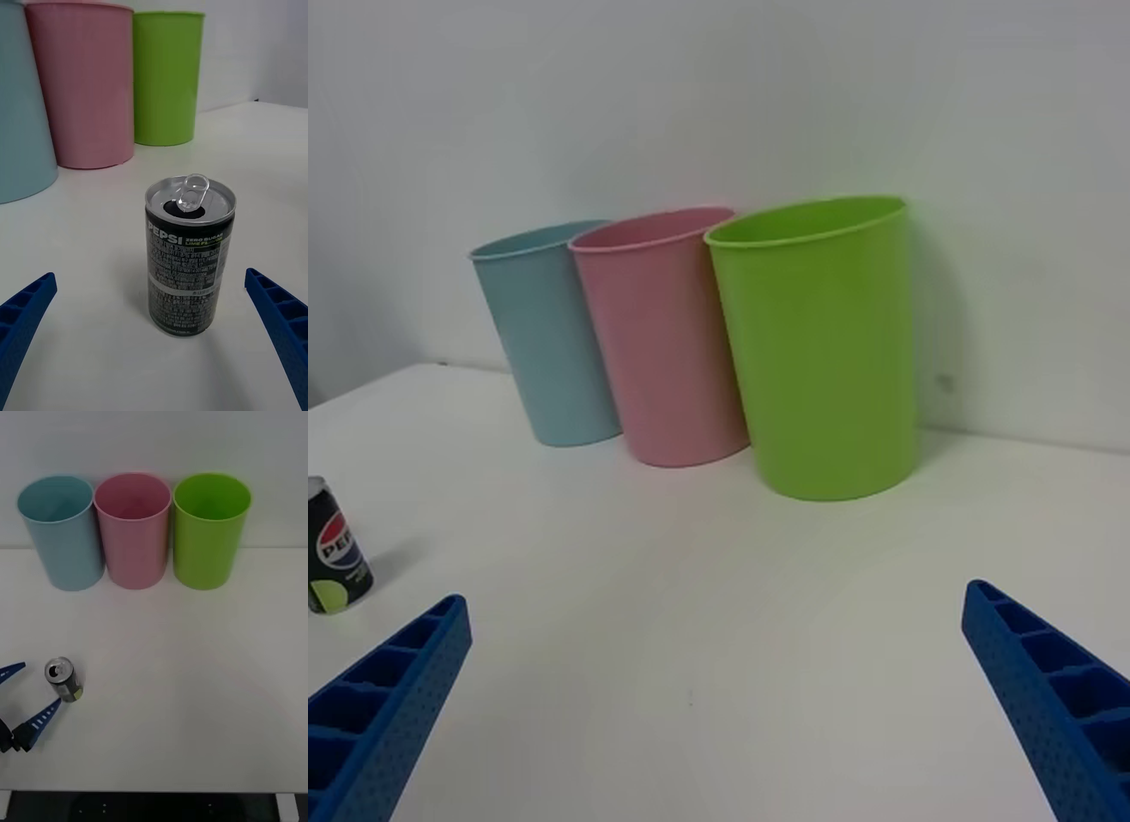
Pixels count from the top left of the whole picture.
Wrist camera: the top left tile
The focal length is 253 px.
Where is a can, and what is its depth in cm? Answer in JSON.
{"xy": [188, 258], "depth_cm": 13.8}
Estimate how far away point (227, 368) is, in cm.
16.0
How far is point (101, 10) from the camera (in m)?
0.317
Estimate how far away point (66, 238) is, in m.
0.277
